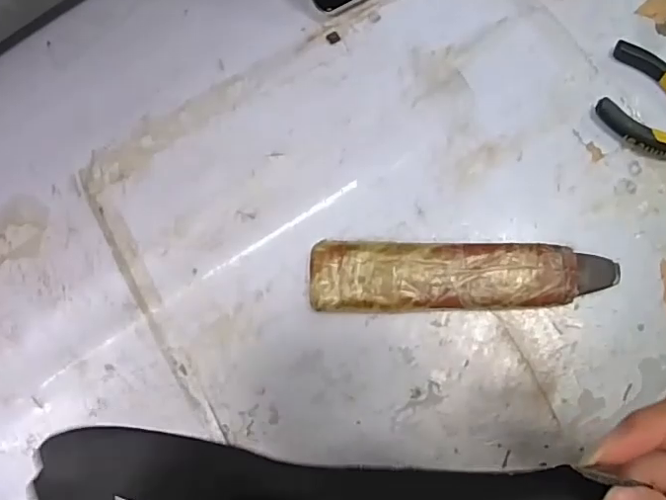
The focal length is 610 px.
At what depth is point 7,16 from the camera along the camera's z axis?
364 mm

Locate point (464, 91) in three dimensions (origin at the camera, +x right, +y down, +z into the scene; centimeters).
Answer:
(8.9, -10.1, 38.5)

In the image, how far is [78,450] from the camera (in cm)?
20.8

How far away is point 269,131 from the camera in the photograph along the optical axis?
387mm

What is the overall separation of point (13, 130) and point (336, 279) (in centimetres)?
25.8

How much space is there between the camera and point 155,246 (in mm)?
374

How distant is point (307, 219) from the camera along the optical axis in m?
0.37

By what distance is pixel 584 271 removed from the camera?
0.35 metres

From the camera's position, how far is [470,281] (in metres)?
0.34

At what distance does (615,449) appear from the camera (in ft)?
0.60

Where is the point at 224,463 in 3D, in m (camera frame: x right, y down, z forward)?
(-0.038, 0.081, 0.218)

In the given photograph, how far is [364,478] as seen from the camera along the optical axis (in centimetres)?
23.1

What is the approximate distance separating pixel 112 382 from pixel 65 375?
0.108 ft

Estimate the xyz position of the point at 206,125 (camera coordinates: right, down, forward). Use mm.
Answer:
(-83, -83, 391)
